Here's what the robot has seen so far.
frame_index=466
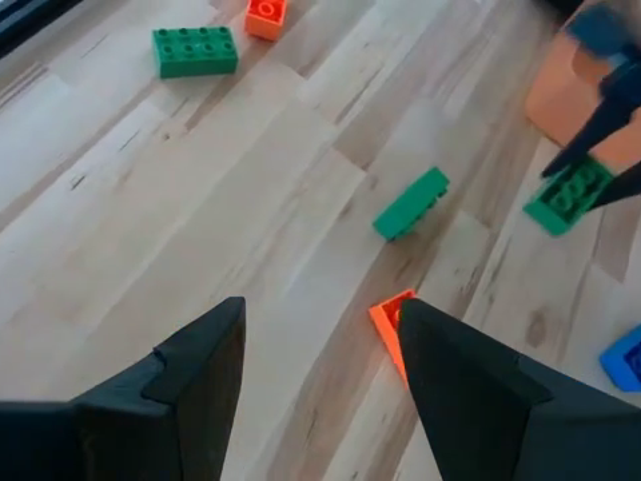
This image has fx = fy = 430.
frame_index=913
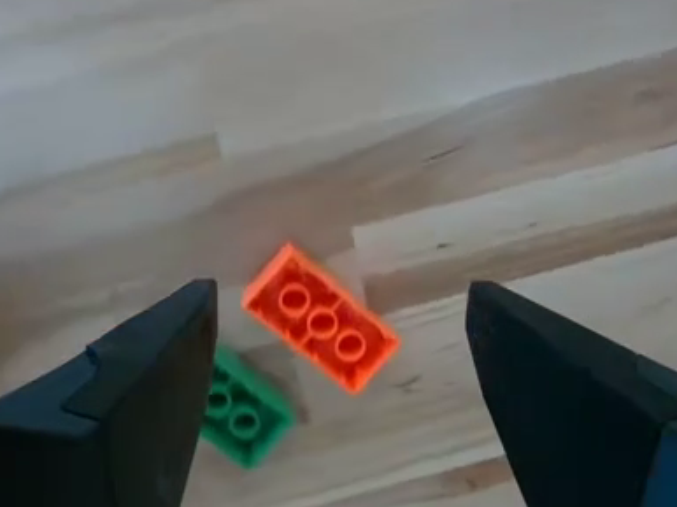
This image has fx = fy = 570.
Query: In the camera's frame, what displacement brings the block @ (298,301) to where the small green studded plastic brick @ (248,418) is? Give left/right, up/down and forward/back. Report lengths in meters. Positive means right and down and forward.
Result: (-0.023, +0.055, +0.010)
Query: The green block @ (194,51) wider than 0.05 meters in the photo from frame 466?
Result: no
